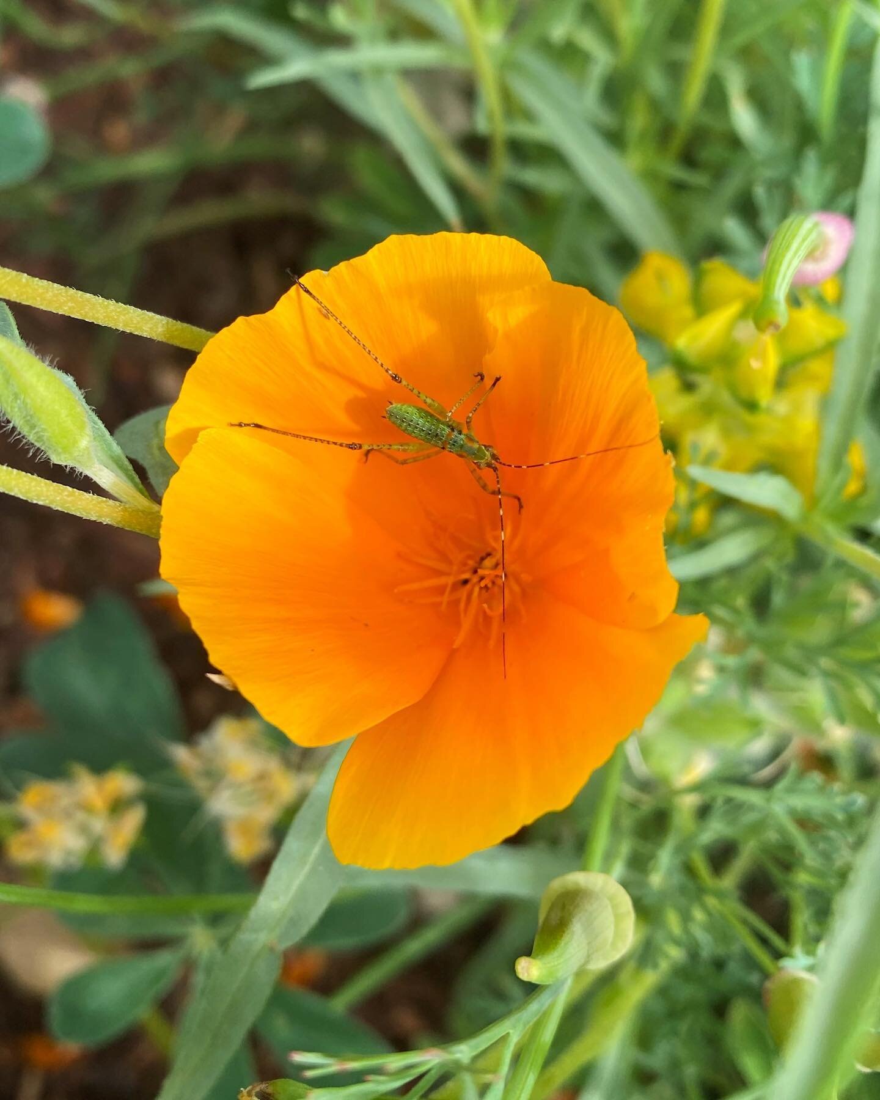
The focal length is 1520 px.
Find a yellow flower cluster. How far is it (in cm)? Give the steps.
Pixel: (735, 375)
Opposite edges: (673, 256), (808, 498)
Apparent size = sqrt((808 - 673)^2 + (498 - 256)^2) = 277 px
Real size ≈ 2.9 cm
Depth = focal length * real size / apparent size = 1520 * 2.9 / 277 = 15.9 cm
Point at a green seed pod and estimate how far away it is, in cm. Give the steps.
Pixel: (579, 927)
Opposite edges: (528, 980), (619, 885)
Apparent size = sqrt((619 - 528)^2 + (980 - 885)^2) = 132 px
Real size ≈ 1.2 cm
Depth = focal length * real size / apparent size = 1520 * 1.2 / 132 = 13.8 cm
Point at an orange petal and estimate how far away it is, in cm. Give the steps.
Pixel: (331, 365)
Opposite edges: (166, 431), (539, 260)
Apparent size = sqrt((539 - 166)^2 + (431 - 260)^2) = 410 px
Real size ≈ 3.8 cm
Depth = focal length * real size / apparent size = 1520 * 3.8 / 410 = 14.1 cm
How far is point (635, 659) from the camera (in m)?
0.133
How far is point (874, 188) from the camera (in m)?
0.155
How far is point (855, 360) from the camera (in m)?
0.155
